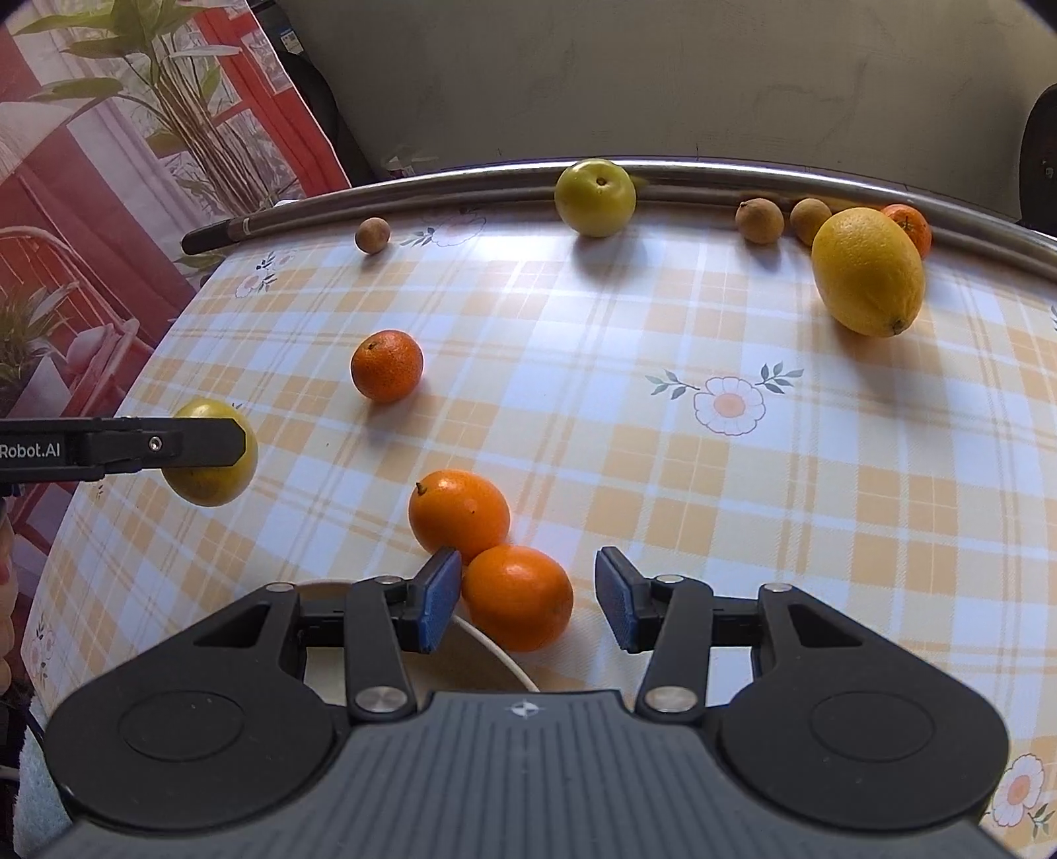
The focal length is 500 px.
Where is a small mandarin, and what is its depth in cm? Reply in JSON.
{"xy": [386, 365], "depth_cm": 22.9}
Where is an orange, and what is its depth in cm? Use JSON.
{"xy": [518, 595], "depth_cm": 12.8}
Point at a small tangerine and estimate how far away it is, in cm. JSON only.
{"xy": [911, 226], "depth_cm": 18.4}
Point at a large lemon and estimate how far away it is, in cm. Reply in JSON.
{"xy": [867, 270], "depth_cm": 16.1}
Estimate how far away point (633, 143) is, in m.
1.16
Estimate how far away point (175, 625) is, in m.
0.21
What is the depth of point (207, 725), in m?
0.04
